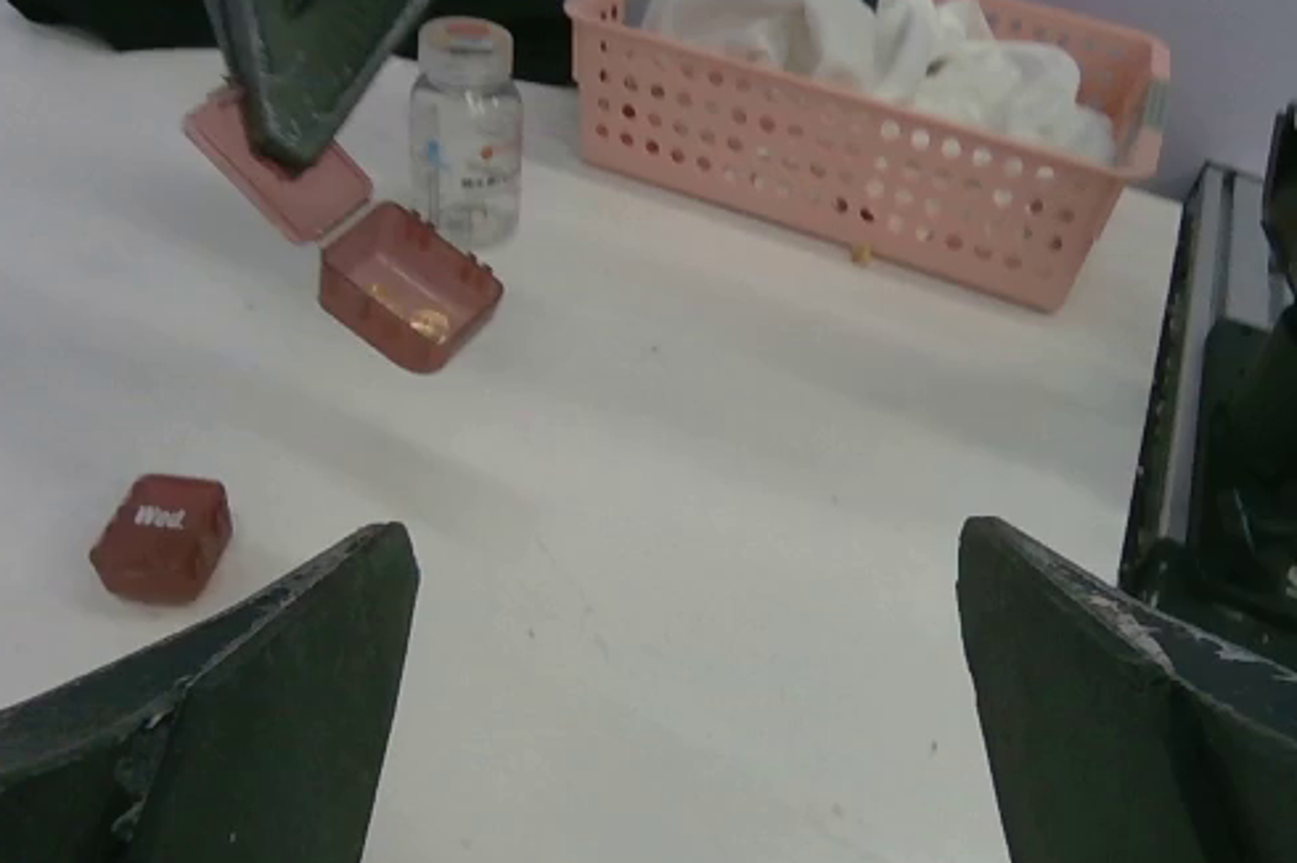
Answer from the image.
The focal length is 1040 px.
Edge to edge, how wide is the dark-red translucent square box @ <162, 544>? 1.3 inches
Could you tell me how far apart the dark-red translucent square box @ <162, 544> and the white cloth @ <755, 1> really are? 14.4 inches
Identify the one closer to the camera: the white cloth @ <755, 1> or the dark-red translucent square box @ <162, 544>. The dark-red translucent square box
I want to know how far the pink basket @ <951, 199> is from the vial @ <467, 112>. 8.9 inches
